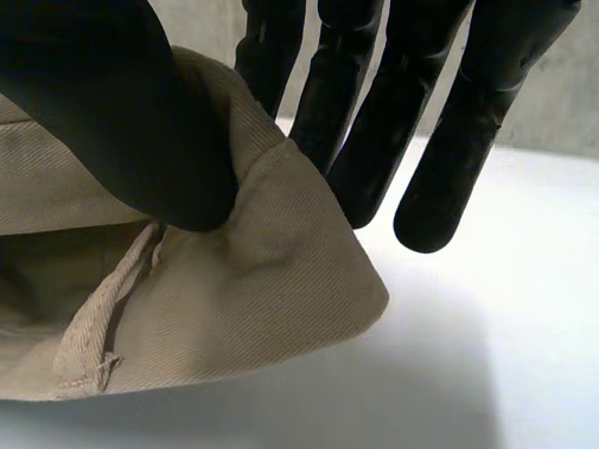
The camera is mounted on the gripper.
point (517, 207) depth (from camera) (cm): 48.5
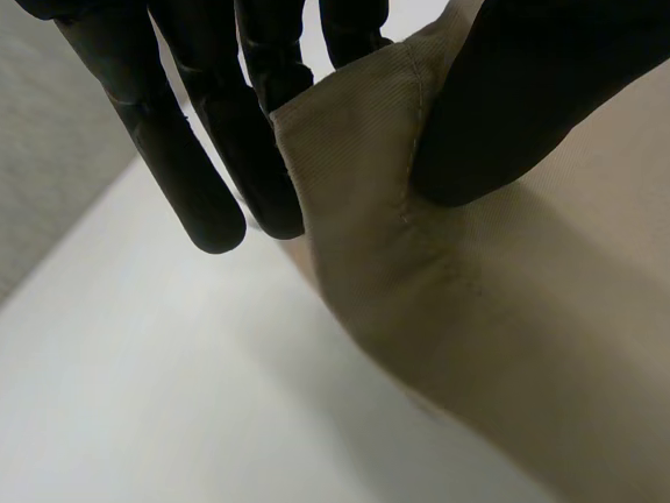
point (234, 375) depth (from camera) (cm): 35.0
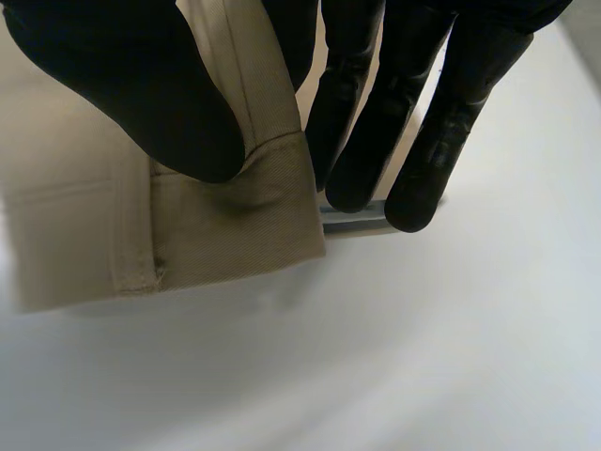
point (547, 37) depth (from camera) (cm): 52.1
